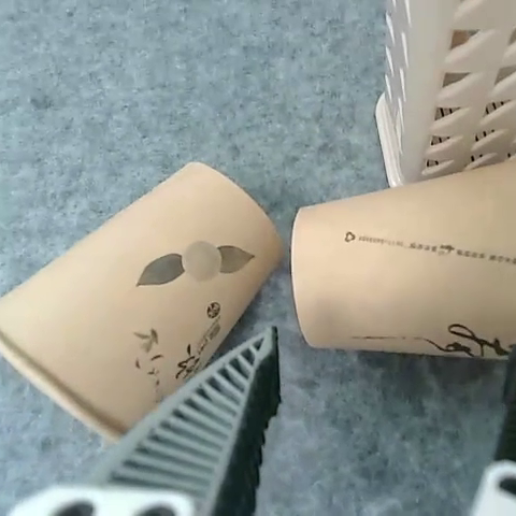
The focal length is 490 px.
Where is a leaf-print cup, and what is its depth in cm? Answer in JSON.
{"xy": [144, 298], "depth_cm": 14.1}
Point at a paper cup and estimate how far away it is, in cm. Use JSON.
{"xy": [457, 263], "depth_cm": 13.4}
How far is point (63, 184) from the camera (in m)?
0.23
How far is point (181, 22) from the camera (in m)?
0.24
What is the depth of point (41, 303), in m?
0.13
